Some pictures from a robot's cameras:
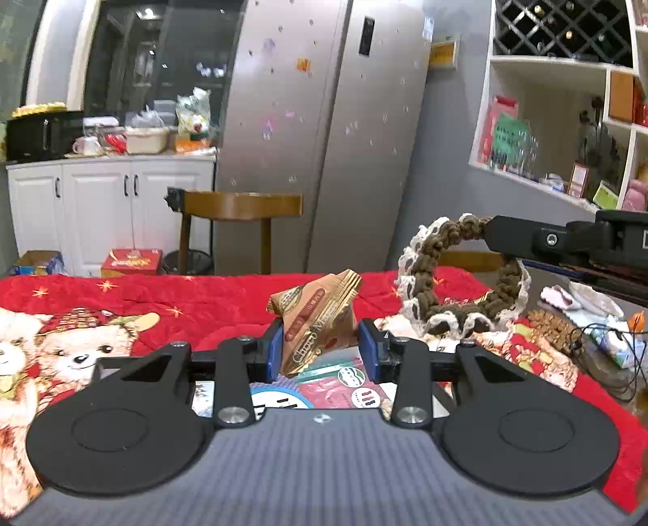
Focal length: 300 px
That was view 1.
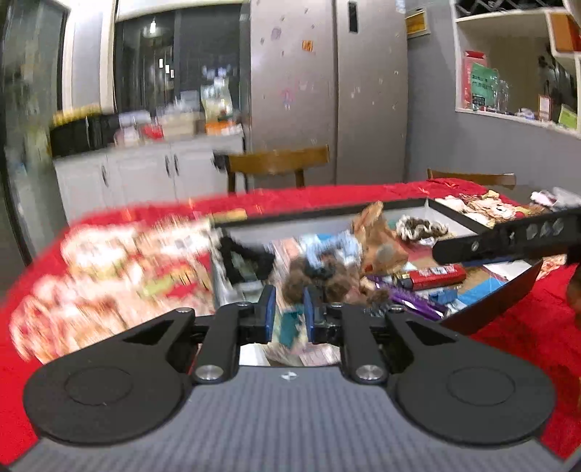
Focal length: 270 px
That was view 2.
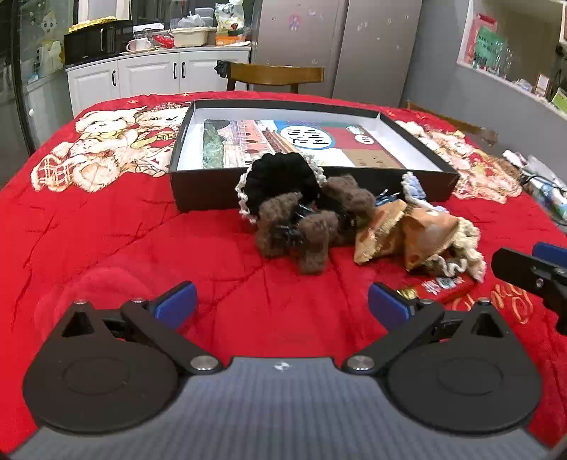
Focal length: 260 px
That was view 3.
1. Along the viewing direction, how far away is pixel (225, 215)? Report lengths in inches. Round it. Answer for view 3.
It's 9 inches away.
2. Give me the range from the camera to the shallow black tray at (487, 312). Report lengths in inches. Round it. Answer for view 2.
Its depth is about 7 inches.
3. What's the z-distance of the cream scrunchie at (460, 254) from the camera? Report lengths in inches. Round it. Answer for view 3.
Maybe 7 inches.
